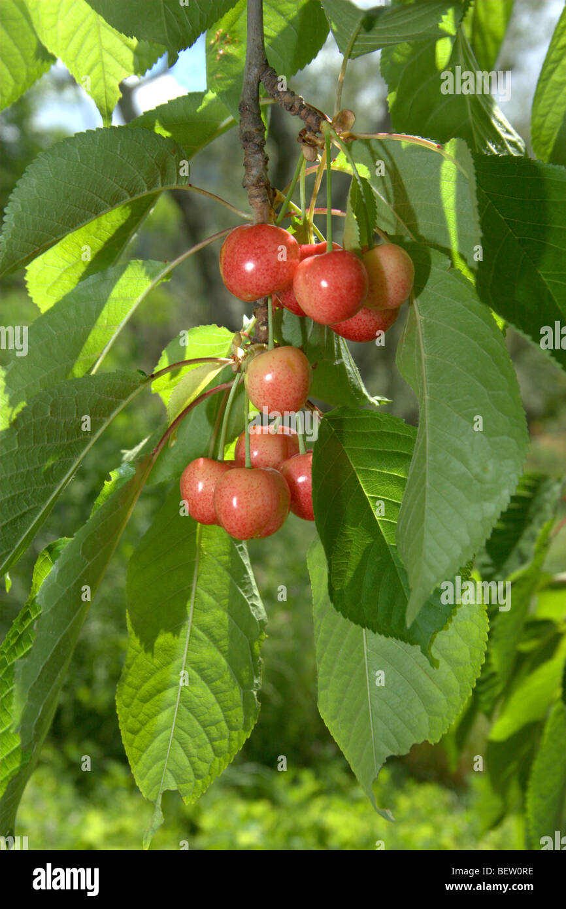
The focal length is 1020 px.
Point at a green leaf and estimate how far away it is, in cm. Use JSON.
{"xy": [454, 430], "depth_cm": 27.4}
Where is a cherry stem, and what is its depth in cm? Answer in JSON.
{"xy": [328, 188], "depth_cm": 28.1}
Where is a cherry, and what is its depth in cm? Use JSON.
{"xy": [258, 260], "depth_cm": 28.6}
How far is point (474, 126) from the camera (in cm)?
35.7
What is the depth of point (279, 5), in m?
0.357
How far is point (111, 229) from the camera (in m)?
0.363
